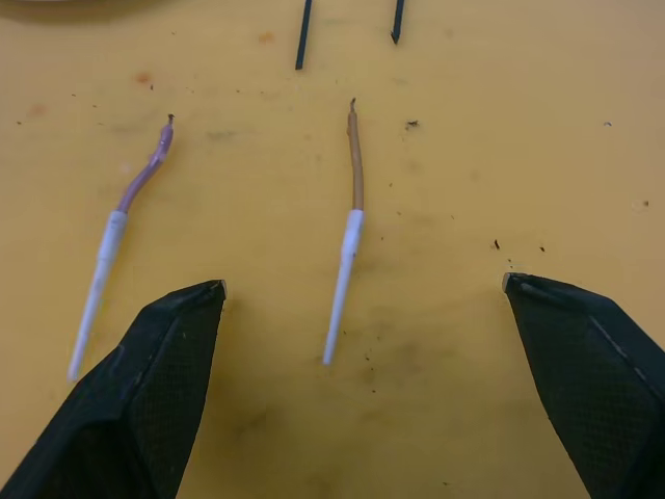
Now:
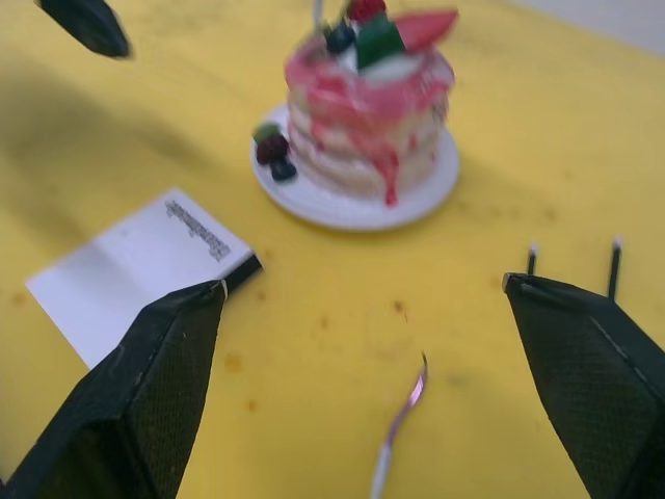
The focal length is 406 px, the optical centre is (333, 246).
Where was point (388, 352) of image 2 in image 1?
[127, 125]
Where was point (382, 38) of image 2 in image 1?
out of view
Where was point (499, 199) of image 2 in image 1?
out of view
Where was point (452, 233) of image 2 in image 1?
[214, 2]
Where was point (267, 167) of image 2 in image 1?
out of view
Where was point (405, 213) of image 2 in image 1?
out of view
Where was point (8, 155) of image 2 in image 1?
out of view
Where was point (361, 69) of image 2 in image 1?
out of view
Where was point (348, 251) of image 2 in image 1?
[75, 36]
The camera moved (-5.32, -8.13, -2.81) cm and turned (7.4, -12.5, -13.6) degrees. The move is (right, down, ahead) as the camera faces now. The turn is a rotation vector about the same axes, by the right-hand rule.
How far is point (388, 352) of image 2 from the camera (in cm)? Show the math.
In image 1: (127, 125)
Lens distortion: small
Without the rotation = (127, 125) rotated by (-7.4, 12.5, 13.6) degrees = (257, 156)
Disparity in y = 156 - 352 = -196 px
Pixels from centre = 156 - 246 = -90 px
Depth = (focal length * move down - pixels from centre * move ahead) / disparity = (406 * (-8.13) - (-90) * (-2.81)) / (-196) = (-3300.78 - 252.9) / (-196) = -3553.68 / (-196) = 18.1 cm
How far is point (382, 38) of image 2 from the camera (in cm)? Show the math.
In image 1: out of view, so can't triangulate
Depth ~ 17.6 cm
